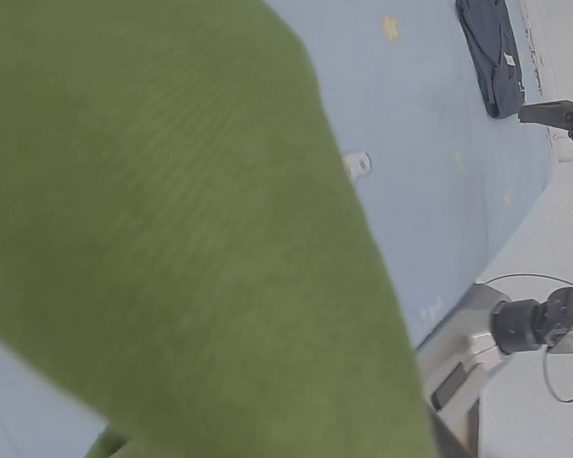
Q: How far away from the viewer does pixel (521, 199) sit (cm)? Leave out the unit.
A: 65.1
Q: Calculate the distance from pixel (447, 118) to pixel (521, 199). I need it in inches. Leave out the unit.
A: 14.9
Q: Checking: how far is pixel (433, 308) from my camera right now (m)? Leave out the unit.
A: 0.461
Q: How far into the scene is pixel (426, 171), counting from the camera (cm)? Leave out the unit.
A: 42.2
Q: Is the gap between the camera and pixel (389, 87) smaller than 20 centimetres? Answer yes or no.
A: no
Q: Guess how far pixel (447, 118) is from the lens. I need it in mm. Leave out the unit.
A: 444
